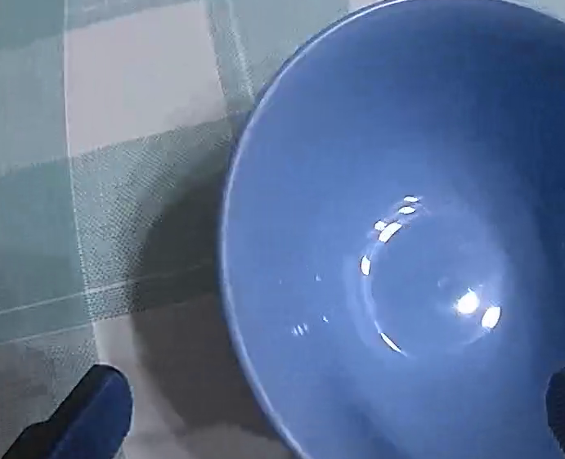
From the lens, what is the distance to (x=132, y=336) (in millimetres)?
199

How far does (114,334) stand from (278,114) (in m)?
0.119

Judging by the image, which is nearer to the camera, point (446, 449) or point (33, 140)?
point (446, 449)

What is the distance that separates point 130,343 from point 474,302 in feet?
0.469

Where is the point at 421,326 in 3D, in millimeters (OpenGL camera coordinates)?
(54, -39, -191)

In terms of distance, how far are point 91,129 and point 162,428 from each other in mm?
136

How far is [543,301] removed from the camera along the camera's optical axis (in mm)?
189

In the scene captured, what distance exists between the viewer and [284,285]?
147mm

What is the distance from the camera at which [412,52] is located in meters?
0.159

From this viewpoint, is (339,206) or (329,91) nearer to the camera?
(329,91)

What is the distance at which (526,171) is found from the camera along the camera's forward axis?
0.631ft

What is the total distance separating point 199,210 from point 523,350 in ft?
0.484

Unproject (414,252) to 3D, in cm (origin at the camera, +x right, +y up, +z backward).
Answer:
(5.3, -0.9, -19.7)

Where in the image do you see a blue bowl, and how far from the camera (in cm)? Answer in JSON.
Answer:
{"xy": [468, 251], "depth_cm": 20.0}

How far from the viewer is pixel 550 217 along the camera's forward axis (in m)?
0.192

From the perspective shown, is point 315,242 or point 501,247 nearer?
point 315,242

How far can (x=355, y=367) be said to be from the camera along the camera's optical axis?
0.165 m

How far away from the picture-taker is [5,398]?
0.189 meters
